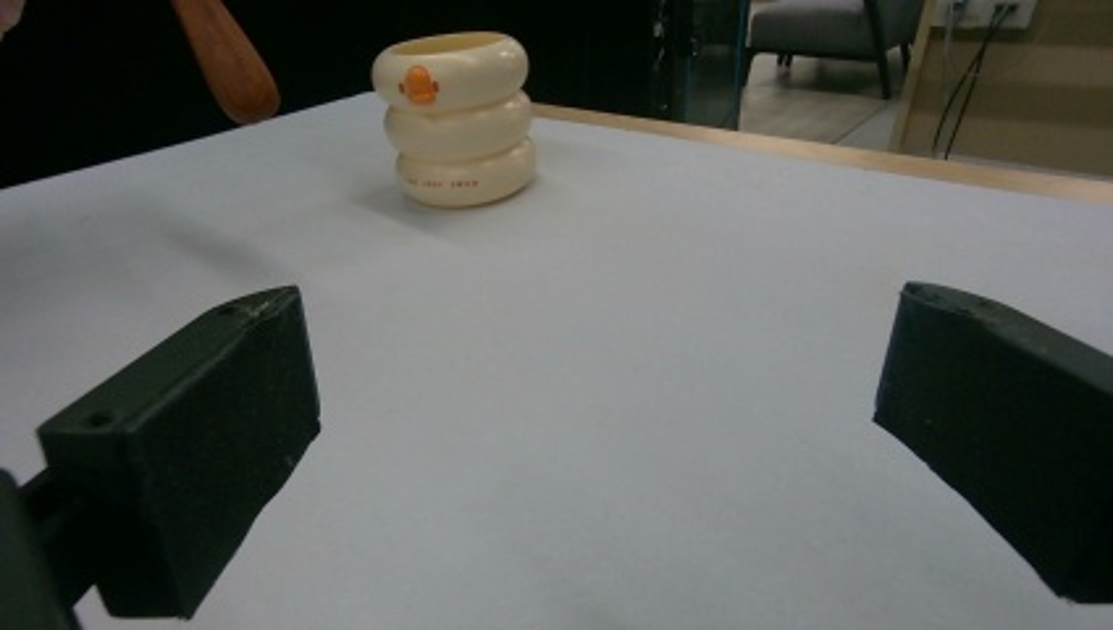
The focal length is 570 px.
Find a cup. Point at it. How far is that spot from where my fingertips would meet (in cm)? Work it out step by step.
Where the fingertips would meet: at (600, 348), depth ≈ 11.2 cm
Cup: at (460, 119), depth ≈ 36.0 cm
Ahead = object depth − fingertip depth = 36.0 − 11.2 = 24.8 cm
Right of the fingertips ≈ -6.9 cm
Down from the fingertips ≈ -13.0 cm
Distance = √(ahead² + right² + down²) = √(24.8² + (-6.9)² + (-13.0)²) = 28.8 cm
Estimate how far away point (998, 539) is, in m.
0.163
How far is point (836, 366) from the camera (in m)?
0.232
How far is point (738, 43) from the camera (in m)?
1.959
